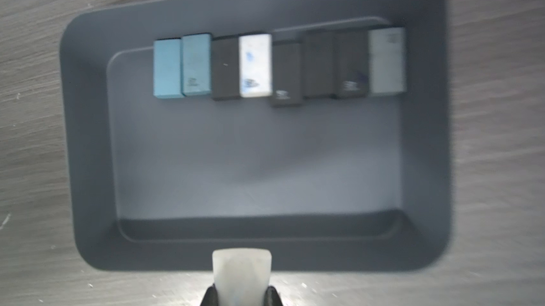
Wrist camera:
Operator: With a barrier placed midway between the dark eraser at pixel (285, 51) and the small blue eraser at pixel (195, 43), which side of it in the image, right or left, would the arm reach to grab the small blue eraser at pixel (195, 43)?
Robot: left
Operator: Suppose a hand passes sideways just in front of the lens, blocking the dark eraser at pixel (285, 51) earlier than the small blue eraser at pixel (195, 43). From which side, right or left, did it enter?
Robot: right
